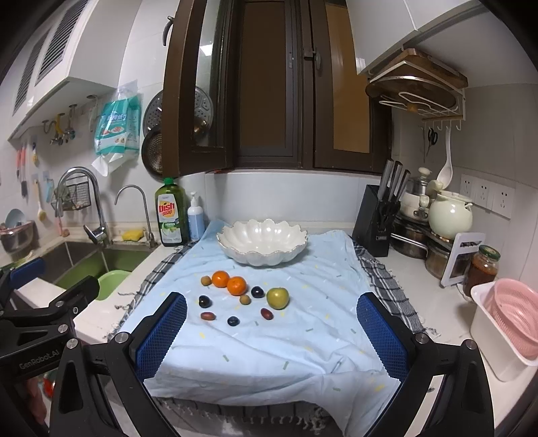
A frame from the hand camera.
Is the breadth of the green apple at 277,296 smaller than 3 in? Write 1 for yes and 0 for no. 1
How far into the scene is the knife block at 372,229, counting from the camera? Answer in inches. roughly 24.5 in
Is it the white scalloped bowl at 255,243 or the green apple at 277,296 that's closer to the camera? the green apple
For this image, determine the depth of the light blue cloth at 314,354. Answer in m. roughly 0.296 m
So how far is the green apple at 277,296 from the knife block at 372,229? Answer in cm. roughly 40.7 cm
